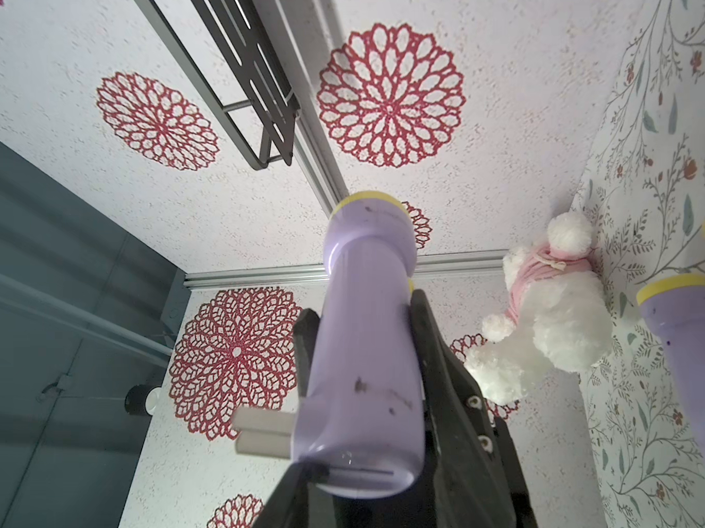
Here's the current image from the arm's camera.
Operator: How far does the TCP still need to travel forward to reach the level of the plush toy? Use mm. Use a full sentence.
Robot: Along the tool axis, the plush toy sits beyond the tool tip by 244 mm.
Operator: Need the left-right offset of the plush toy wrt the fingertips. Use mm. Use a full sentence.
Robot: Laterally, the plush toy lies away from the gripper tips by 187 mm right.
